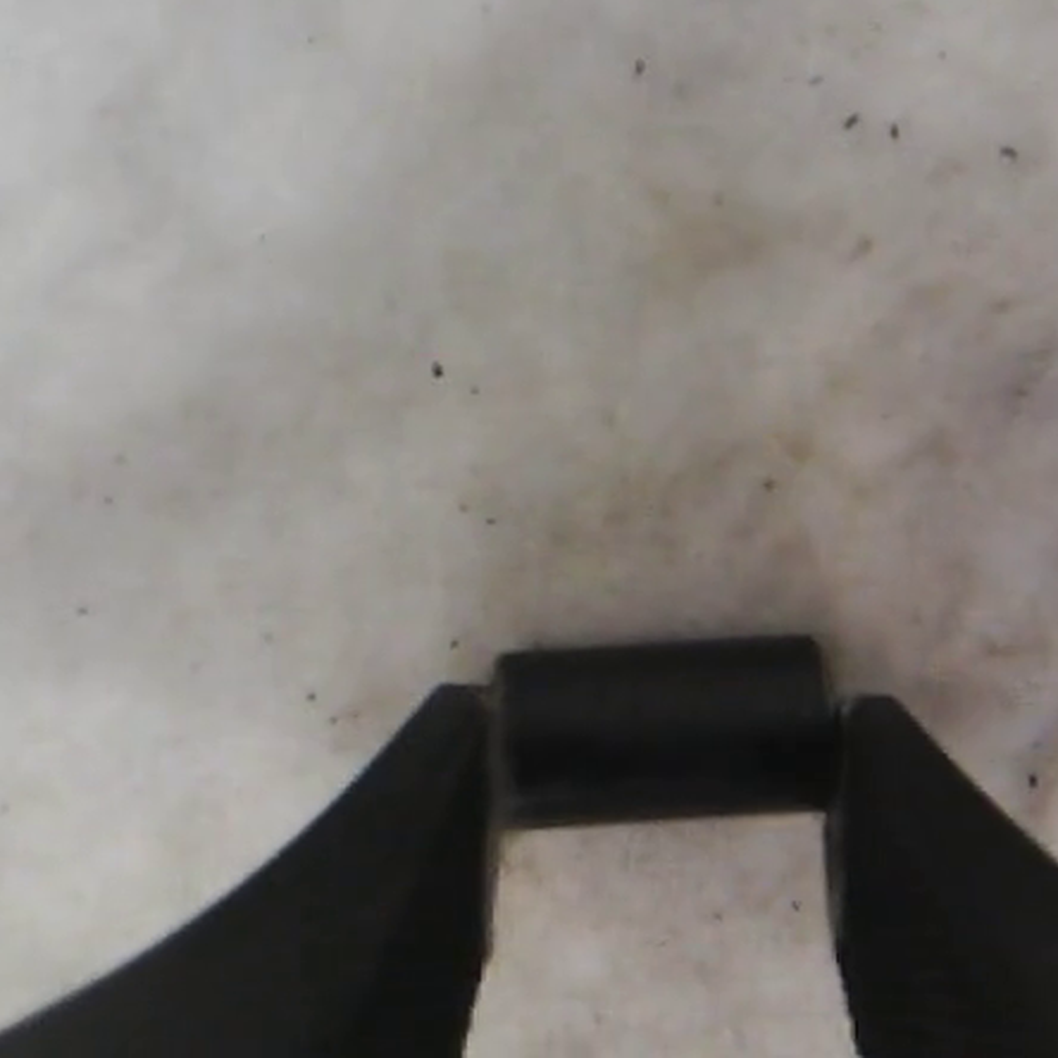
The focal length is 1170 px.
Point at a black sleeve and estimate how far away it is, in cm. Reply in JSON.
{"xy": [661, 732], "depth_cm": 11.5}
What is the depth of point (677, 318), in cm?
12.0
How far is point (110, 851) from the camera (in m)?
0.129
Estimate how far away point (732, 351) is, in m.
0.121
